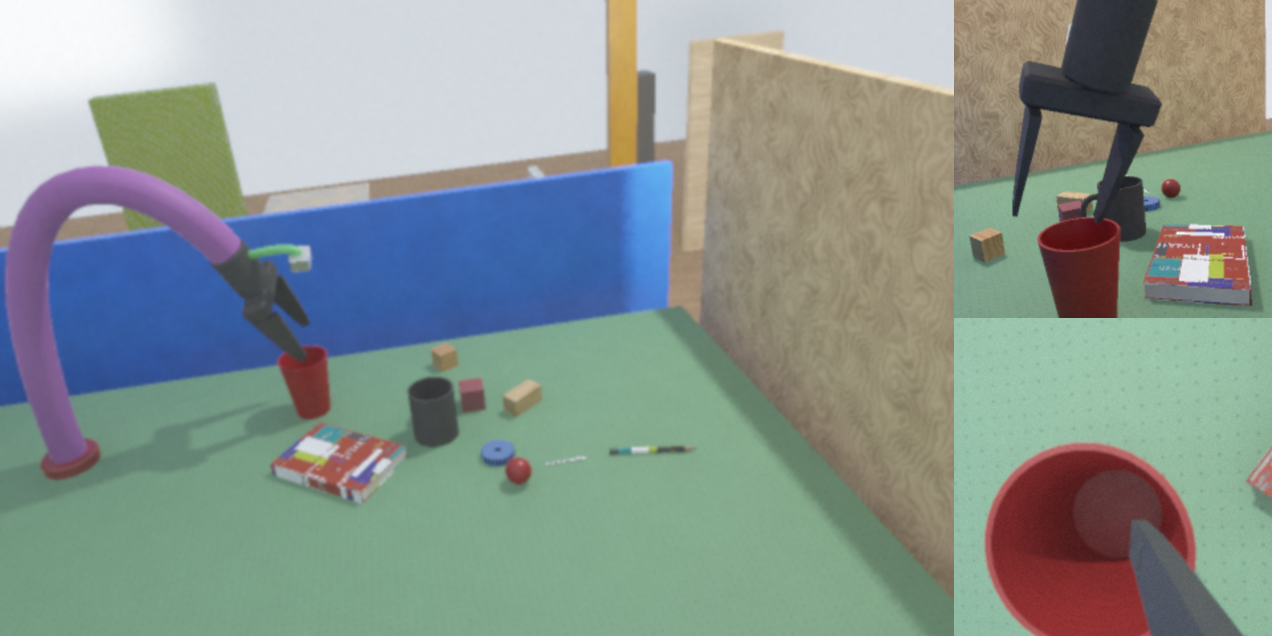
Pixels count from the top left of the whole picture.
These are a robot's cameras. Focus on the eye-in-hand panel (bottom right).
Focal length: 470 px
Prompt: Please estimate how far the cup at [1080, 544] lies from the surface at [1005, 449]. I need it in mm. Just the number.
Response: 80

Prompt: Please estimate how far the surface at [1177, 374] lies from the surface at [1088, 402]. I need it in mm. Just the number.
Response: 55

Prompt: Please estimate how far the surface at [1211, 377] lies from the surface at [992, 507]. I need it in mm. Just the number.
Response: 157

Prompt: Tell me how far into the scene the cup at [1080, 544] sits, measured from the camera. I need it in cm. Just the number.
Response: 28.6

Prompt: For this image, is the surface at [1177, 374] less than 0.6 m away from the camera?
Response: Yes.

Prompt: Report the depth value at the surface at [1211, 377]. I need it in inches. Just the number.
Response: 11.1

